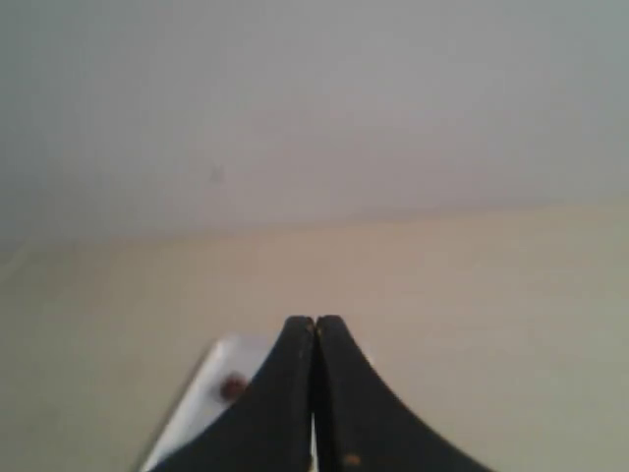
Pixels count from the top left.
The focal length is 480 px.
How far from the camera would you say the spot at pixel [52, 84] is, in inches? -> 27.7 in
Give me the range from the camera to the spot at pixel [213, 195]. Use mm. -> 767 mm
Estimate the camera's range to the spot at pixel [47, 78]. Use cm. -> 69.9 cm
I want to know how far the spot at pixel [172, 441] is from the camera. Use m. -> 0.470 m
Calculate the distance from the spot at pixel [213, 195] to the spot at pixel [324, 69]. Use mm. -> 304 mm
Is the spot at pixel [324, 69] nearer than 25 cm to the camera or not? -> No
